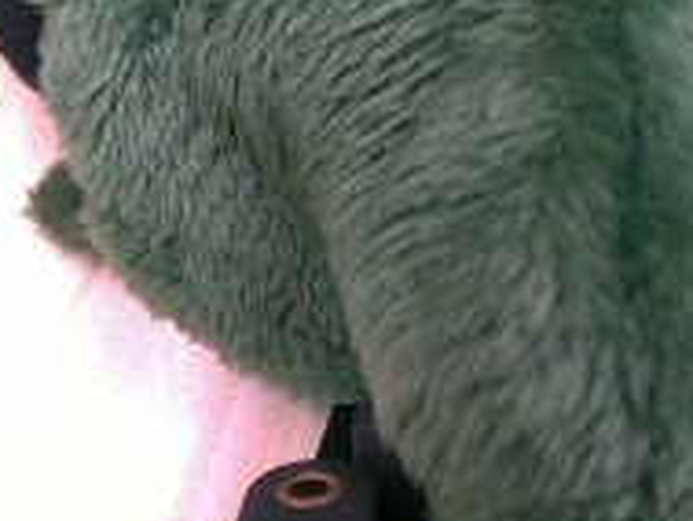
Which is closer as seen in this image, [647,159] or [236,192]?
[647,159]

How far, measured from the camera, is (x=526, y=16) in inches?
2.80

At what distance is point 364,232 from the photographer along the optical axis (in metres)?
0.075

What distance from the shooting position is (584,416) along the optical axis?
0.203 ft

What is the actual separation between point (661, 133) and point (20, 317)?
106mm

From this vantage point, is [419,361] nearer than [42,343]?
Yes

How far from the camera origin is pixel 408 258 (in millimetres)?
72

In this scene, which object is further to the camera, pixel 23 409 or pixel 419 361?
pixel 23 409

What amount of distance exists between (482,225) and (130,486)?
81 millimetres

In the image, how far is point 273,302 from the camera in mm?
90

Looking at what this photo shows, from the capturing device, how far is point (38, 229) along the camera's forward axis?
139 millimetres

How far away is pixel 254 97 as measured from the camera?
8.2 centimetres

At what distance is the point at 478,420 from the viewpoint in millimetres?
66

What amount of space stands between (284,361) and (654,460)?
0.152ft

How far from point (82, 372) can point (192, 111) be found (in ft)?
0.200

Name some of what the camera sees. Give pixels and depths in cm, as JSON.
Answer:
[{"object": "plush toy", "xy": [592, 240], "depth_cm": 6.5}]

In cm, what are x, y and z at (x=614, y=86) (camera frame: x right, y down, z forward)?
(2.4, -1.5, 6.8)

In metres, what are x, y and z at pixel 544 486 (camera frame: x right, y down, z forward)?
(0.016, 0.018, 0.062)
